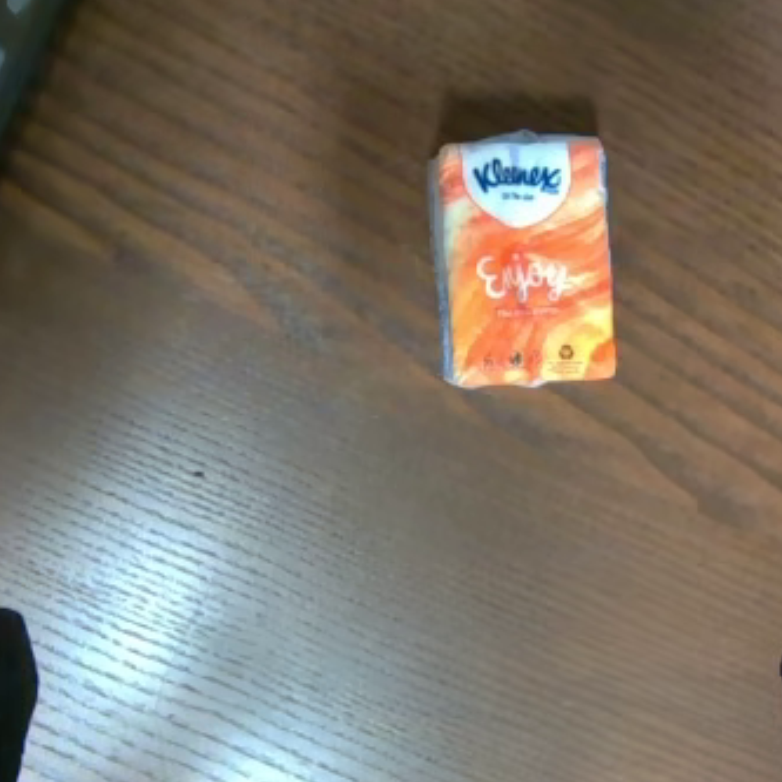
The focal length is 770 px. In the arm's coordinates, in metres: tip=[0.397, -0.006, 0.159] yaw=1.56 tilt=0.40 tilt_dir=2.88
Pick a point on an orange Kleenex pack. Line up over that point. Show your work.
Orange Kleenex pack: at (520, 184)
Going straight down, the gripper lands at: (347, 453)
Gap right in the picture ≈ 0.049 m
Gap up in the picture ≈ 0.086 m
Picture right, in the arm's axes = (cos(yaw), sin(yaw)) = (cos(1.56), sin(1.56)) = (0.011, 1.000)
Picture up, in the arm's axes = (-sin(yaw), cos(yaw)) = (-1.000, 0.011)
Move = gap right · picture right + gap up · picture up = 0.049 · (0.011, 1.000) + 0.086 · (-1.000, 0.011) = (-0.085, 0.050) m
Goal = tip + move = (0.397, -0.006) + (-0.085, 0.050) = (0.312, 0.044) m
Length of the move = √((-0.085)² + 0.050²) = 0.099 m
Lined up before the move (within 0.02 m)? 0.099 ≥ 0.02, so no
